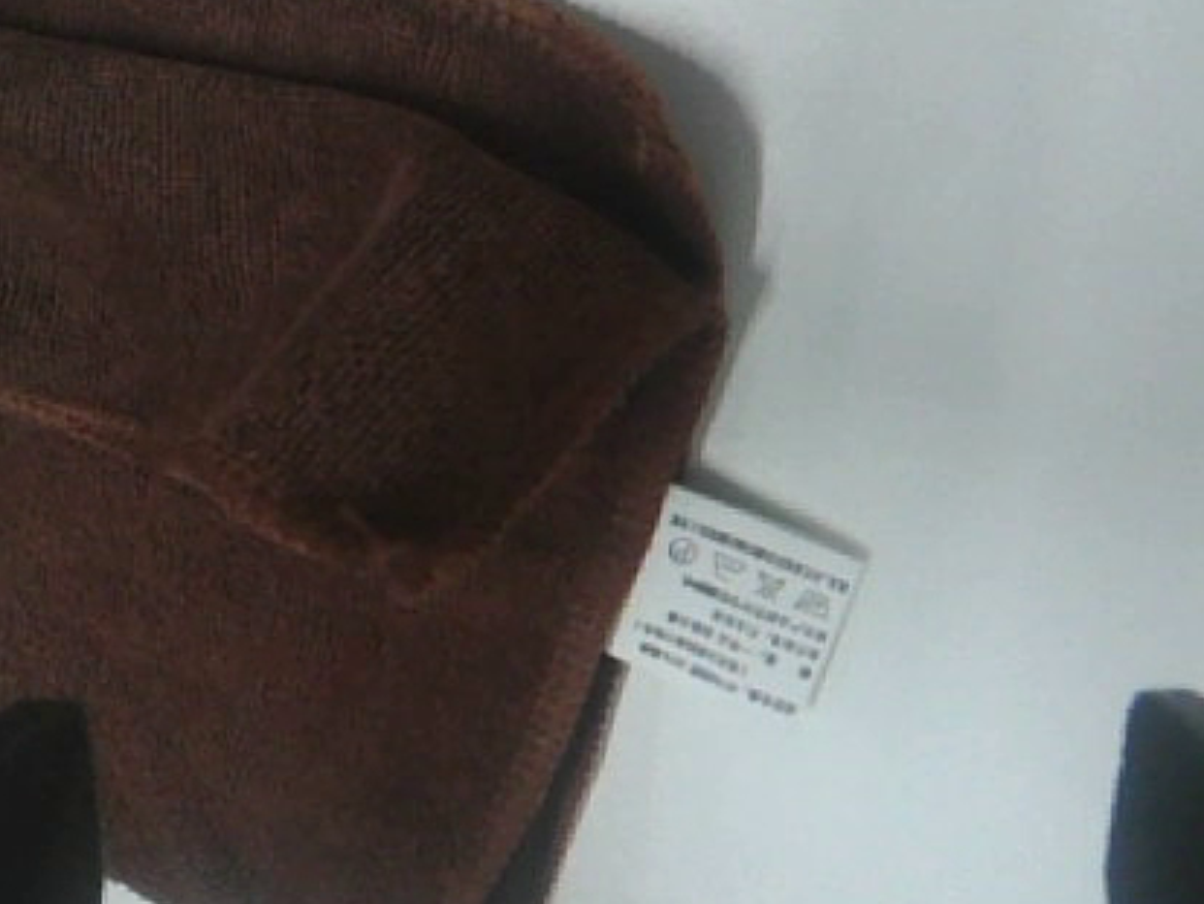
Edge to edge, how wide is the tag?

0.028 m

How much distance separates the camera from the tag?

0.200 m

What's the camera depth reading for the towel @ (196, 286)?

0.204 m

How distant is the tag @ (737, 603) from the towel @ (196, 286)?

0.087 m

